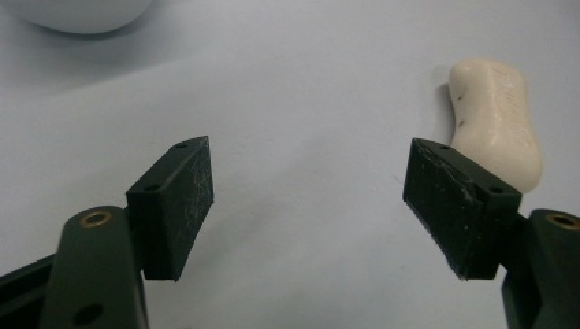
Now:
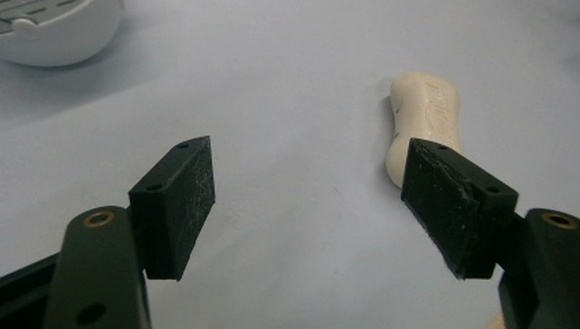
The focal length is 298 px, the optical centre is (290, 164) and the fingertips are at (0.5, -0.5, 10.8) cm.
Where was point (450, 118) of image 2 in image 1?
[522, 106]
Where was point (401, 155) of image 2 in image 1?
[471, 144]
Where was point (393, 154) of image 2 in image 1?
[460, 142]
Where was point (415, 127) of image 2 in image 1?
[484, 114]
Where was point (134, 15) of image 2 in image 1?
out of view
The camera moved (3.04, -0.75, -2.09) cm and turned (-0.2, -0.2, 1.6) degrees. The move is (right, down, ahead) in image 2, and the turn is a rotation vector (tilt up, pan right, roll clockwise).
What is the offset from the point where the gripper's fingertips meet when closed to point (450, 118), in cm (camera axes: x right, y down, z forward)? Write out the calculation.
In image 1: (522, 106)
Lens distortion: small
Without the rotation = (522, 106) rotated by (0.2, 0.2, -1.6) degrees = (522, 98)
Shift in x = 522 − 450 = 72 px
Pixels from centre = 522 − 290 = 232 px
Depth = (focal length × move right − pixels from centre × move ahead) ÷ shift = (298 × 3.04 − 232 × (-2.09)) ÷ 72 = (905.92 − (-484.88)) ÷ 72 = 1390.8 ÷ 72 = 19.3 cm
Right of the camera = (x − centre x) × depth ÷ focal length = (450 − 290) × 19.3 ÷ 298 = 10.4 cm
Down from the camera = (y − centre y) × depth ÷ focal length = (118 − 164) × 19.3 ÷ 298 = -3.0 cm
From the fingertips = (right, down, depth) − fingertips = (10.4, -3.0, 19.3) − (0.5, -0.5, 10.8) = (9.9, -2.5, 8.5) cm
Between the fingers? no
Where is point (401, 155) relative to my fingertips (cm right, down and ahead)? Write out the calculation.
In image 1: (471, 144)
Lens distortion: small
Without the rotation = (471, 144) rotated by (0.2, 0.2, -1.6) degrees = (472, 138)
Shift in x = 472 − 401 = 71 px
Pixels from centre = 472 − 290 = 182 px
Depth = (focal length × move right − pixels from centre × move ahead) ÷ shift = (298 × 3.04 − 182 × (-2.09)) ÷ 71 = (905.92 − (-380.38)) ÷ 71 = 1286.3 ÷ 71 = 18.1 cm
Right of the camera = (x − centre x) × depth ÷ focal length = (401 − 290) × 18.1 ÷ 298 = 6.7 cm
Down from the camera = (y − centre y) × depth ÷ focal length = (155 − 164) × 18.1 ÷ 298 = -0.5 cm
From the fingertips = (right, down, depth) − fingertips = (6.7, -0.5, 18.1) − (0.5, -0.5, 10.8) = (6.2, 0.0, 7.3) cm
Between the fingers? no
